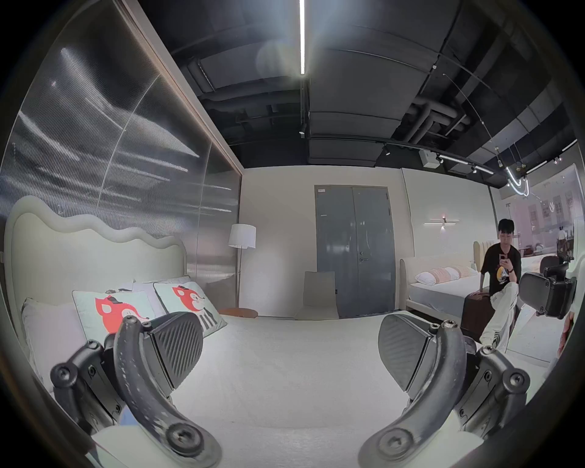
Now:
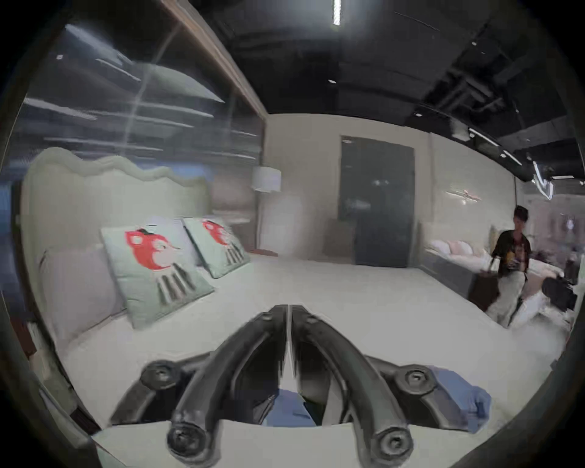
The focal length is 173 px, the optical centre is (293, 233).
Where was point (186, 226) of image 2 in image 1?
[157, 292]
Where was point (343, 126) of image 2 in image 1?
[316, 176]
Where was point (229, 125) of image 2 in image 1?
[205, 180]
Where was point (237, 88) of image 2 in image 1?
[212, 143]
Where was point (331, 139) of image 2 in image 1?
[305, 190]
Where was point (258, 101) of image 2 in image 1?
[233, 156]
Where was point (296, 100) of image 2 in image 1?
[269, 152]
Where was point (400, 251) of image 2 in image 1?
[386, 291]
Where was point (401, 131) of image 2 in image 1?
[373, 172]
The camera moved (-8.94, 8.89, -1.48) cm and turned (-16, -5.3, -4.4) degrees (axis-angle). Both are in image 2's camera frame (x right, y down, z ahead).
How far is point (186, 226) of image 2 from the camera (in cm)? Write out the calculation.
Match in image 1: (157, 292)
Lens distortion: too large to triangulate
Estimated depth: about 89.2 cm
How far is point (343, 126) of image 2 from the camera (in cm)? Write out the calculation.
Match in image 1: (316, 176)
Lens distortion: too large to triangulate
Estimated depth: about 263.7 cm
